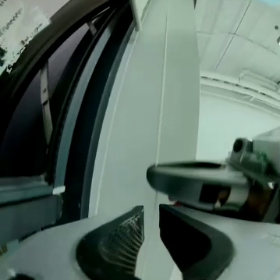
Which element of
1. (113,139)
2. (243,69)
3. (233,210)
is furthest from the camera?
(243,69)

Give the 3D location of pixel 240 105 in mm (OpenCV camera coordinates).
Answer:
(1726, -647, 1620)

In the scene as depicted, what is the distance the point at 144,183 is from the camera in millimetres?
242

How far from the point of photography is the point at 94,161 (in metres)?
0.257

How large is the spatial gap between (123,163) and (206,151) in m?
1.666

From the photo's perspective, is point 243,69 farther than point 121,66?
Yes

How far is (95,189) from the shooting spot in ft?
0.828

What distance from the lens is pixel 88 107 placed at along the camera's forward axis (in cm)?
25.8

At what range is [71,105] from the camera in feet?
0.707

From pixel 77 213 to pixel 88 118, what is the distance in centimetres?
21.1

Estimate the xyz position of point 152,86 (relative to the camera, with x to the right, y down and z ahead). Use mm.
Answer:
(31, -135, 286)

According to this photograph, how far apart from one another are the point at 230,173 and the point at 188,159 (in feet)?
0.469

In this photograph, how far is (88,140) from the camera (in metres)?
0.242

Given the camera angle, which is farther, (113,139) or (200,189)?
(113,139)

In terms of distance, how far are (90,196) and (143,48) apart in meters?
0.436

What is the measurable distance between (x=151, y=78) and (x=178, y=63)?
94 millimetres

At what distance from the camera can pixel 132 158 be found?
257 millimetres

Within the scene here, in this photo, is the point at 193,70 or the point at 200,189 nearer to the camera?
the point at 200,189

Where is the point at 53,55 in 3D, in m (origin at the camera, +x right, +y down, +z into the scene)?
(-0.300, -0.297, 0.313)

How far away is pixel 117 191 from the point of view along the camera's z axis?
24.8 cm

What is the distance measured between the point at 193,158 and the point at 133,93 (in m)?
0.212

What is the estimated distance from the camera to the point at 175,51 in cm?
30.0

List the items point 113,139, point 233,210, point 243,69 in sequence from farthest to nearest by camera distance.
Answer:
point 243,69 → point 113,139 → point 233,210
